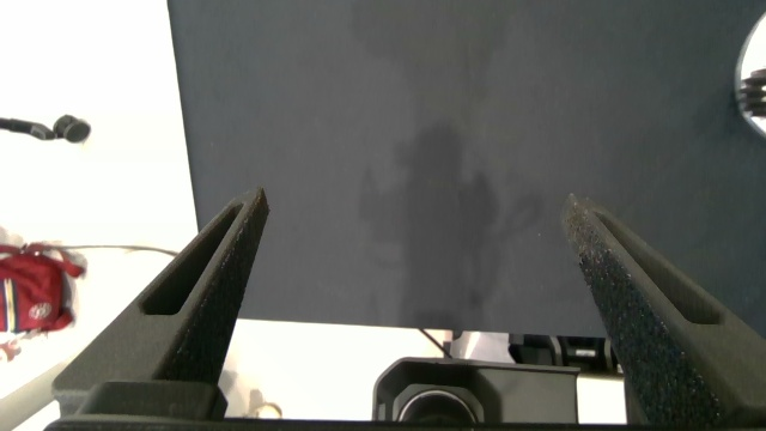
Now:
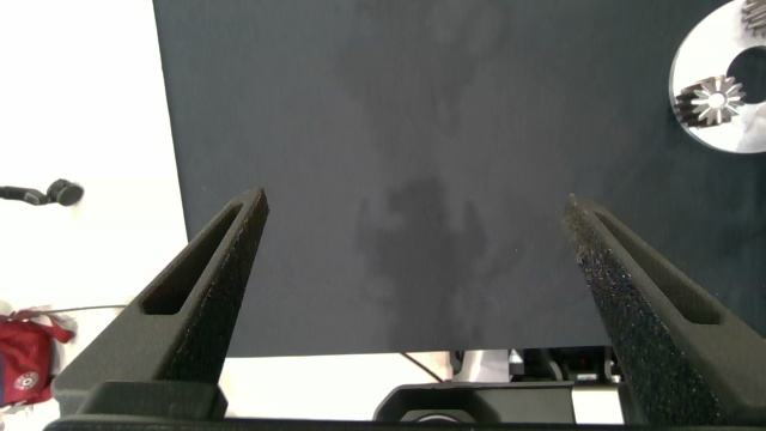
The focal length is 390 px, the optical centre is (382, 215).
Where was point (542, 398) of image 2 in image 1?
[546, 382]
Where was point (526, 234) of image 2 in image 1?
[551, 218]
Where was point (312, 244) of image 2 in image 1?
[323, 211]
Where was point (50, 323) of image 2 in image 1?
[61, 258]
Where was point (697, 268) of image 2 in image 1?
[730, 269]
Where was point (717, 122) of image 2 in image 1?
out of view
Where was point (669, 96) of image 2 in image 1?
[735, 79]
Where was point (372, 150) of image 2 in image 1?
[394, 115]
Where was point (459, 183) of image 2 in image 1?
[485, 159]
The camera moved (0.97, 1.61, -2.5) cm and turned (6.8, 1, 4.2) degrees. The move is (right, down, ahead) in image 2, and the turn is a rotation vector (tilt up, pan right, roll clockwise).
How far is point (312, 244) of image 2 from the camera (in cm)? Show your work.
Match in image 1: (323, 211)
Lens distortion: small
With the camera's turn undone = (323, 211) rotated by (-6.8, -1, -4.2) degrees = (317, 262)
Shift in y = 262 − 244 = 18 px
Pixels from centre = 262 − 215 = 47 px
Depth = (focal length × move down − pixels from centre × move ahead) ÷ shift = (390 × 1.61 − 47 × (-2.5)) ÷ 18 = (627.9 − (-117.5)) ÷ 18 = 745.4 ÷ 18 = 41.4 cm
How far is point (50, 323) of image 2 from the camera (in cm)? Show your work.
Match in image 1: (61, 258)
Lens distortion: small
With the camera's turn undone = (61, 258) rotated by (-6.8, -1, -4.2) degrees = (47, 332)
Shift in y = 332 − 323 = 9 px, too small to triangulate
Estimated depth ≈ 116.4 cm
